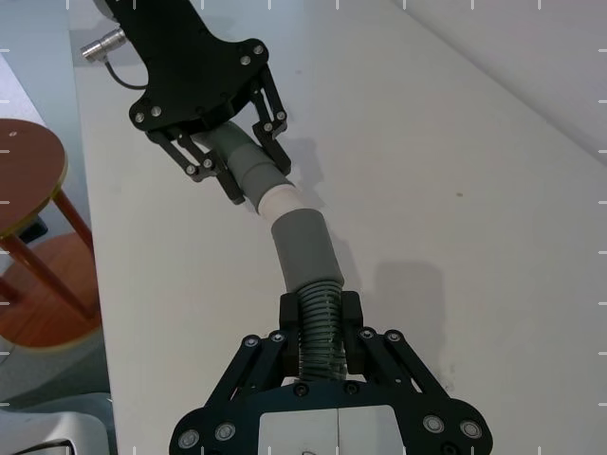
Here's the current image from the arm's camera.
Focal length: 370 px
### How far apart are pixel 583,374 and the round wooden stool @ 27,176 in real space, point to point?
83.1 cm

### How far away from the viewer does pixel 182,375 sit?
25.3 cm

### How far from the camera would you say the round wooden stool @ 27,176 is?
66.7 cm

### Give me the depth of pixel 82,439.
63.6 cm

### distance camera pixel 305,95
43.9 cm

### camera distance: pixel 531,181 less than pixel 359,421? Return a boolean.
false

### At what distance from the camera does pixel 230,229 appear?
32.5 cm

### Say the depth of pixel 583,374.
26.0 cm

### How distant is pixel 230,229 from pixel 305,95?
20.5 cm

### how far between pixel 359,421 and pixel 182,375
18.6 cm

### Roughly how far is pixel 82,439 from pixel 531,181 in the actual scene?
78.1 cm

